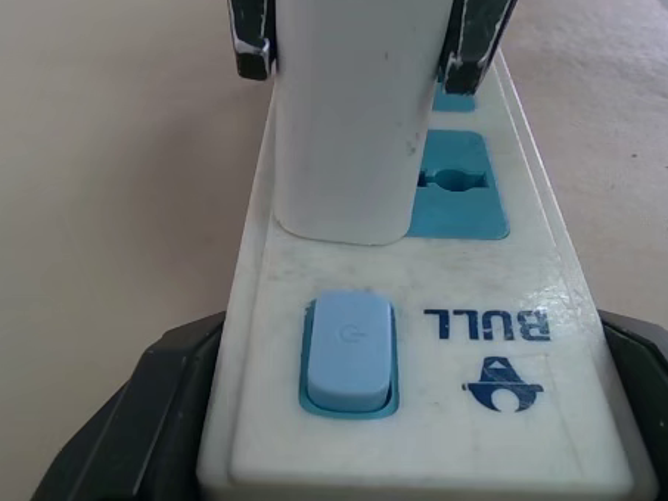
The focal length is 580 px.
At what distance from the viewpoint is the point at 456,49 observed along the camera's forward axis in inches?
3.09

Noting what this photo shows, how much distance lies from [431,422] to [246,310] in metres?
0.032

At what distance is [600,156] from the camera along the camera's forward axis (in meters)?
0.169

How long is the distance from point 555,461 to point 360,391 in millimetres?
26

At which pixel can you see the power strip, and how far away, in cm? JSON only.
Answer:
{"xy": [412, 360], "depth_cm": 8.1}

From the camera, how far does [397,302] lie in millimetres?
88

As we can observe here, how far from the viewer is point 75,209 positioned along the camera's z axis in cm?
13.7

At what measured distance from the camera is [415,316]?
87mm

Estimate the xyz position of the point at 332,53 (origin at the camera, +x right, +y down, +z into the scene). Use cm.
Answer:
(0.0, -2.6, 7.9)

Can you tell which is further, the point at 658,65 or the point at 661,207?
the point at 658,65

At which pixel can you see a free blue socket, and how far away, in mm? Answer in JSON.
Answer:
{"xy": [463, 183], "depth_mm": 114}

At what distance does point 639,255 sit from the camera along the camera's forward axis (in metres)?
0.139

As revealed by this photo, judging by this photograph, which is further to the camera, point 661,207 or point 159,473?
point 661,207

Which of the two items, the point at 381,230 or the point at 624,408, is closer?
the point at 624,408

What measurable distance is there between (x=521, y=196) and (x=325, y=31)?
0.167 feet

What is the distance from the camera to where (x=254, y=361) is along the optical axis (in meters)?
0.080

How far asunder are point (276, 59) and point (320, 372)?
0.150 feet

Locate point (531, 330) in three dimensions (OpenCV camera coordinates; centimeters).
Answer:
(2.9, 1.2, 8.5)

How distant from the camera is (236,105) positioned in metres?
0.177
